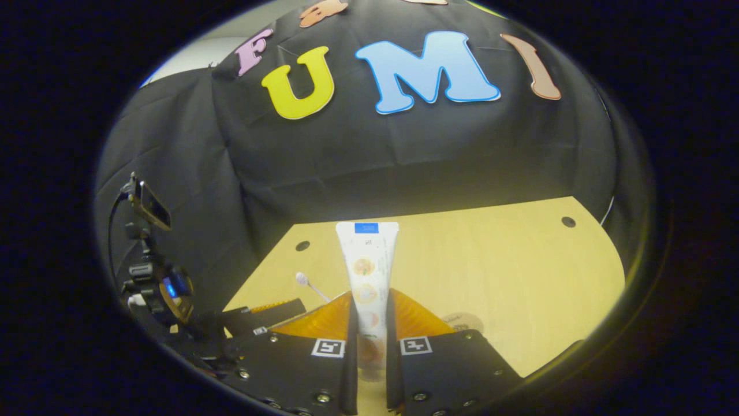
Operator: the depth at the coaster @ (462, 320)?
Robot: 9.7 inches.
Operator: Q: distance between the counter @ (491, 260) and the coaster @ (462, 320)?
Robot: 7.1 inches.
Operator: Let me know the depth of the counter @ (491, 260).
Robot: 13.7 inches.
Operator: How much distance separates the camera from the toothpaste @ (368, 266)?
Robot: 4.4 inches.
Operator: How far is the toothpaste @ (368, 266) from the spot at pixel (502, 250)?
Robot: 16.2 inches.
